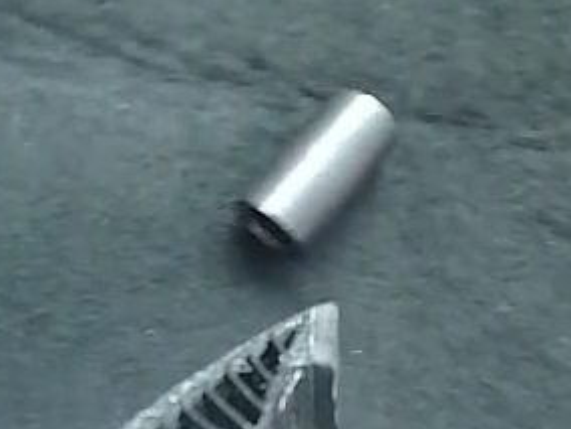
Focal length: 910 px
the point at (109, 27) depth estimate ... 20.2 centimeters
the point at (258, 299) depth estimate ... 18.3 centimeters
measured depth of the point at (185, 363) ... 17.8 centimeters
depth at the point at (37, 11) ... 20.1 centimeters
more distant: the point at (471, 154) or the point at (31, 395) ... The point at (471, 154)
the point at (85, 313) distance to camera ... 17.9 centimeters
